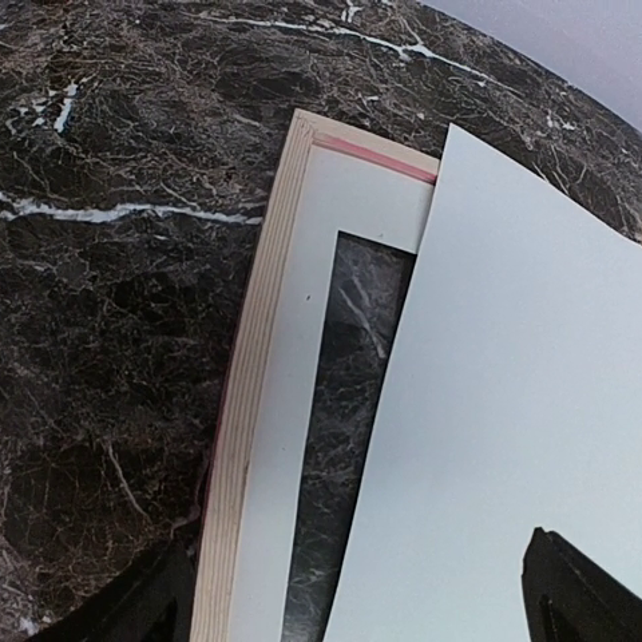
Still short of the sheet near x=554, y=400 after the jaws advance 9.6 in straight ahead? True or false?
False.

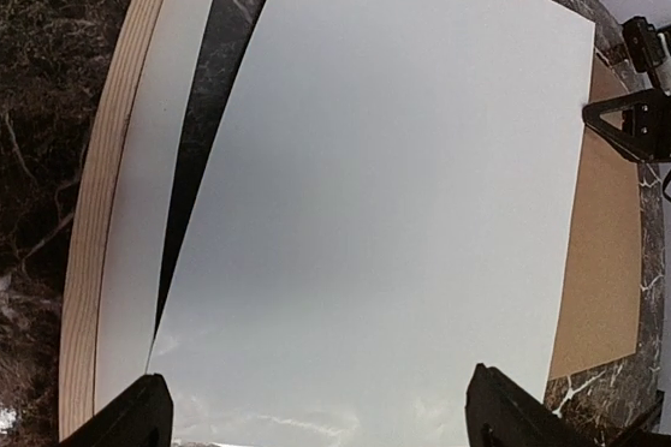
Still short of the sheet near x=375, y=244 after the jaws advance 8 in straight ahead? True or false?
False.

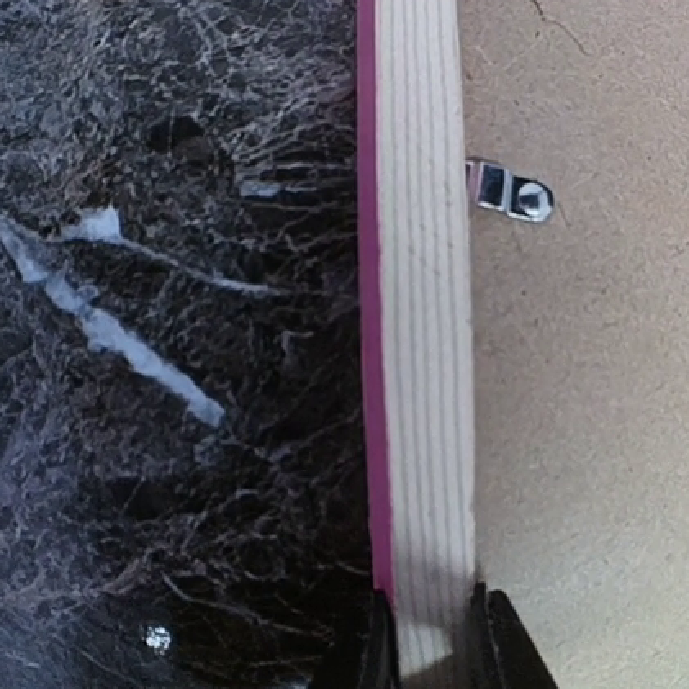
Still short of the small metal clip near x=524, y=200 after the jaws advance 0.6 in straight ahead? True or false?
True.

